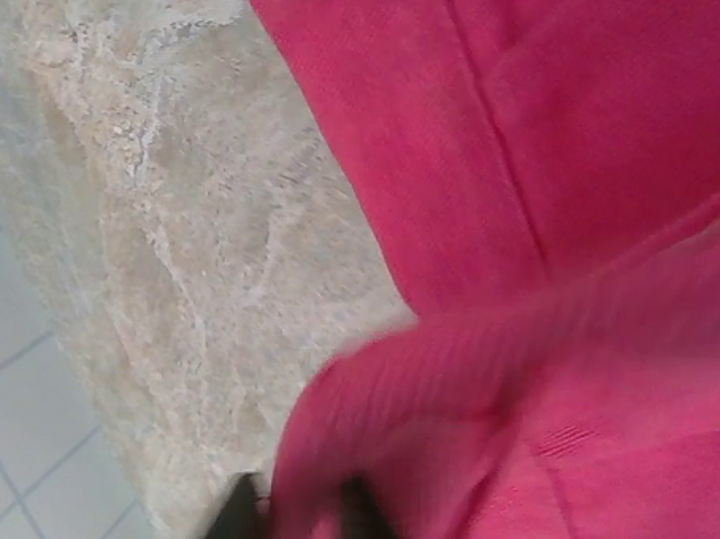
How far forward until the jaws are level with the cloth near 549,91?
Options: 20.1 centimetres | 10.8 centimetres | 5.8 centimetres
5.8 centimetres
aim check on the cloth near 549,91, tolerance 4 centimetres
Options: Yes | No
No
